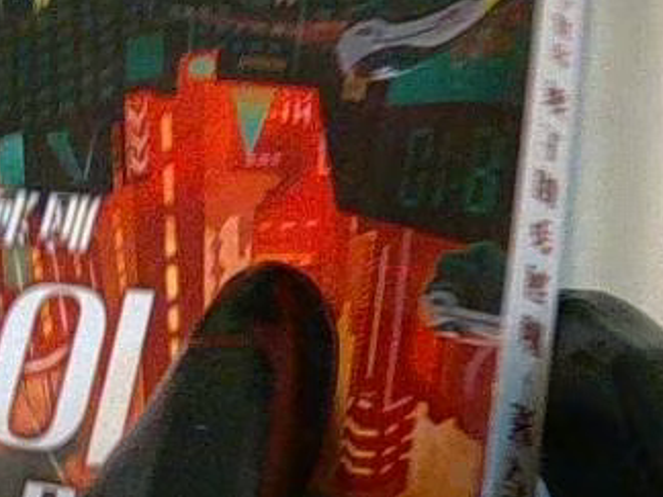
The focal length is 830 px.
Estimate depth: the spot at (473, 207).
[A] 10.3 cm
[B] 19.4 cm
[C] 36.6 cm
[A] 10.3 cm
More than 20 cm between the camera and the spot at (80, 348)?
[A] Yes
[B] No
[B] No
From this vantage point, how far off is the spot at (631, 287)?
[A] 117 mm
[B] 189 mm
[A] 117 mm
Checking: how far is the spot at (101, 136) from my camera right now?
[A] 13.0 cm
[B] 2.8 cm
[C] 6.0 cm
[A] 13.0 cm
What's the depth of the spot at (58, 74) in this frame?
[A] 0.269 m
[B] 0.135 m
[B] 0.135 m
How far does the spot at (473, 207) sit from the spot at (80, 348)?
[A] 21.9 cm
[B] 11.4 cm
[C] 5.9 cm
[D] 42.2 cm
[C] 5.9 cm
